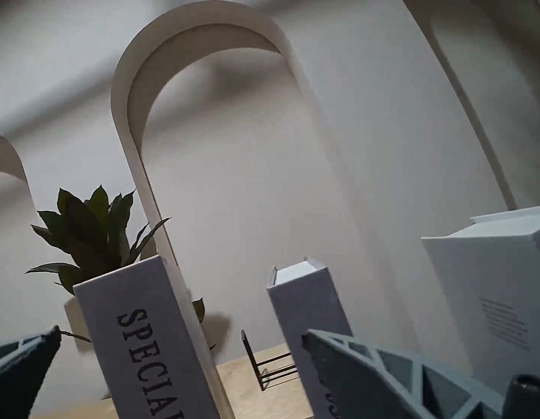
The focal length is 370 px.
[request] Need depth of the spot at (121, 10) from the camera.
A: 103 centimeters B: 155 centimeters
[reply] B
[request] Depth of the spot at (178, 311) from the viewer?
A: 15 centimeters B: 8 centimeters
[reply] A
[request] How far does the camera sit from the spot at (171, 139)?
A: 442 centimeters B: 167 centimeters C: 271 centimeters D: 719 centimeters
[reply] B
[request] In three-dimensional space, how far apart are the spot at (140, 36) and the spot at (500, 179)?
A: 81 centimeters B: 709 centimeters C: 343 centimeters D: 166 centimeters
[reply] D
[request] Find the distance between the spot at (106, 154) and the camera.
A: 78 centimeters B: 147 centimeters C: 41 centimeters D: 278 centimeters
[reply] B
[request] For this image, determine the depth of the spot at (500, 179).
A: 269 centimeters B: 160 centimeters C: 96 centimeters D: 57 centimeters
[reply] B
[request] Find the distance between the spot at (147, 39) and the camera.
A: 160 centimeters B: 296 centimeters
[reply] A
